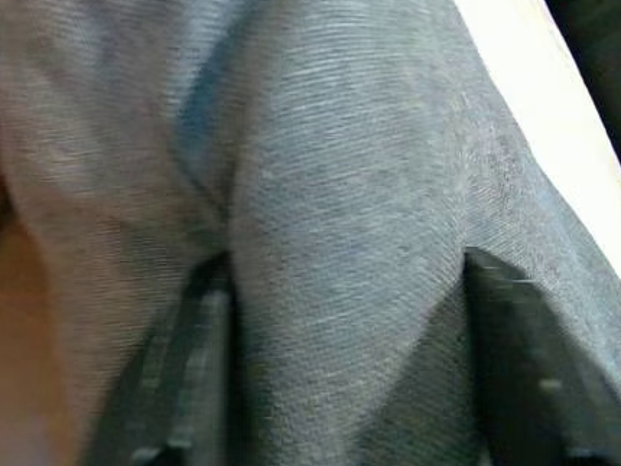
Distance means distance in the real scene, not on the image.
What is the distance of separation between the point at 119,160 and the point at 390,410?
2.46 inches

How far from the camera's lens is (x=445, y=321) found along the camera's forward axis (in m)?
0.09

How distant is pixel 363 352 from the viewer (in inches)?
3.33

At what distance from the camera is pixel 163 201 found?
10.4 cm

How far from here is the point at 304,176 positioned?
0.283 ft

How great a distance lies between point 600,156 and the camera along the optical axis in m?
0.81

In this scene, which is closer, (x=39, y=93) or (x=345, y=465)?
(x=345, y=465)

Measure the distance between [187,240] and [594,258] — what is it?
0.350 ft

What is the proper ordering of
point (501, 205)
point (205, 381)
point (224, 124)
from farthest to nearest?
point (501, 205) → point (224, 124) → point (205, 381)

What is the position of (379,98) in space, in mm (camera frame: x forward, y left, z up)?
(94, -11, 21)

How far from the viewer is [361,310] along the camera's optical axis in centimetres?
8.5

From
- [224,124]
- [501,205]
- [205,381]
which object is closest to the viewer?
[205,381]

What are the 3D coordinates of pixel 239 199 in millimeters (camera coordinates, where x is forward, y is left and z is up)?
(90, 11, 5)

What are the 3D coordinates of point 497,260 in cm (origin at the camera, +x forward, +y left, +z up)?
(9.7, -3.1, -0.4)

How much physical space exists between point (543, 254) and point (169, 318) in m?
0.09

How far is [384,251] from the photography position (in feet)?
0.28

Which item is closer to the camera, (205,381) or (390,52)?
(205,381)

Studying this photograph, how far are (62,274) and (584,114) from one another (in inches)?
33.54

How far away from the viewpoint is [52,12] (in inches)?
4.04

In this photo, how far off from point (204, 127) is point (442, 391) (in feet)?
0.18

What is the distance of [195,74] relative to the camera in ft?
0.32

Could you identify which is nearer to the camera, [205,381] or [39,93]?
[205,381]

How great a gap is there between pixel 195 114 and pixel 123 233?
0.03m
